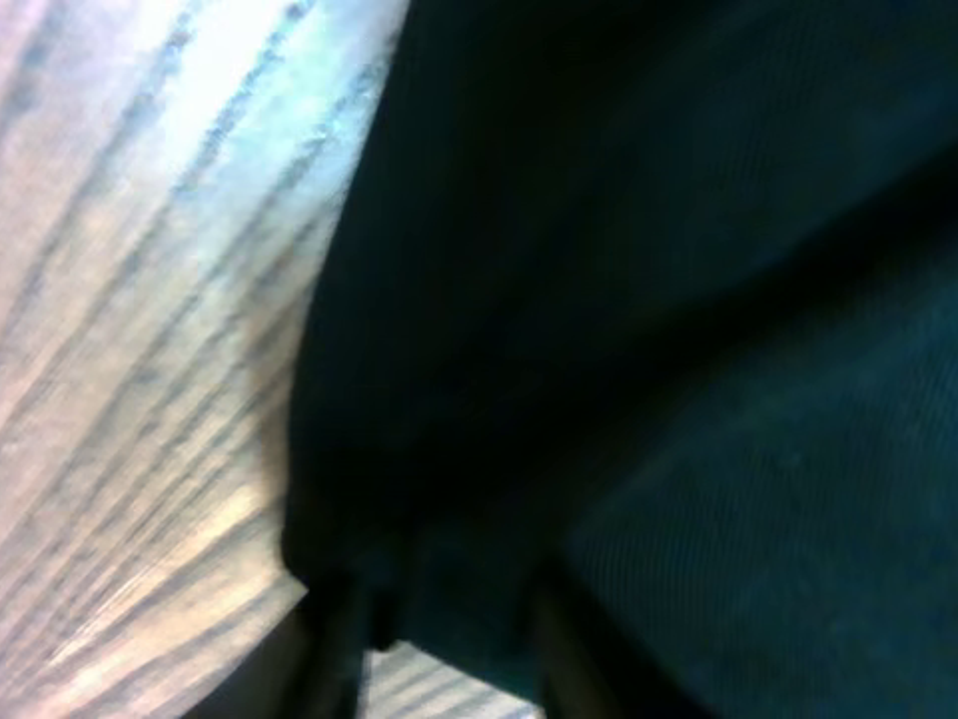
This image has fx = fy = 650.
Is it a move to the right to line the TCP up with the dark fabric at 699,326?
(A) No
(B) Yes
Answer: (B) Yes
What up/down adjustment of the end effector, in its own frame, centers it on the dark fabric at 699,326?
(A) down by 42 mm
(B) up by 42 mm
Answer: (B) up by 42 mm
Tell me the distance from the viewpoint to the dark fabric at 699,326.
(A) 40 mm
(B) 79 mm
Answer: (B) 79 mm
